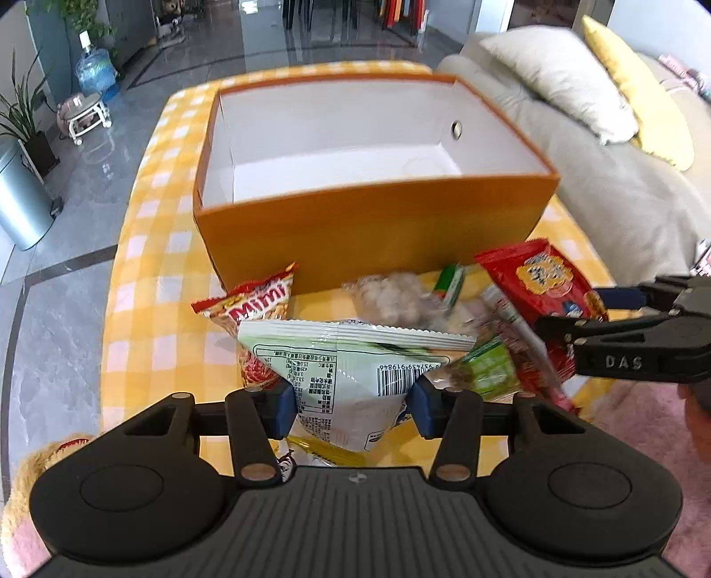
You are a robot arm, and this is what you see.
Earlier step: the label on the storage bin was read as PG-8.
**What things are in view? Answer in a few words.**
Grippers, snack packets, open box, table, sofa, pillows, water bottle, plant

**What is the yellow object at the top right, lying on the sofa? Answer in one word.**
Pillow

**Distance from camera to the point at (x=476, y=563): does it exceed 1.7 centimetres?**
yes

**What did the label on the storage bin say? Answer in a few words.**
It said PG-8.

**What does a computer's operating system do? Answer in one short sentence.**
It manages the computer's hardware and lets other programs run.

**Tell me how far it is between the open orange box near (x=368, y=226) and the table near (x=147, y=284). [cm] No need to be exact. Number only.**
23

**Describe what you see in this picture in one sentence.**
A black gripper holds a pale snack packet above a table with a yellow checked cloth, where other packets lie in front of an open orange box, with a sofa and a tiled floor around it.

**Find how much deeper the table near (x=147, y=284) is than the open orange box near (x=368, y=226) in this image. [cm] No need to be exact. Number only.**
5

